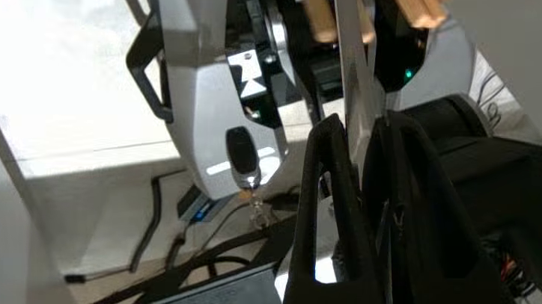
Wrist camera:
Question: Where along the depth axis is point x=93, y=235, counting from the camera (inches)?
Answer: 54.2 in

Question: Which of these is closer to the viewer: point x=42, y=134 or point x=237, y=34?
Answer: Point x=237, y=34

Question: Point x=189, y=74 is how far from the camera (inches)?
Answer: 28.1 in

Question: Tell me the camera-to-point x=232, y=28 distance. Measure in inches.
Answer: 27.7 in

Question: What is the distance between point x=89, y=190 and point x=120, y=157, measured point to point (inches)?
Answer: 5.3 in

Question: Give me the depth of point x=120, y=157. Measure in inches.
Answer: 46.0 in

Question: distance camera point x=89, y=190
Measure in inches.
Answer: 48.4 in

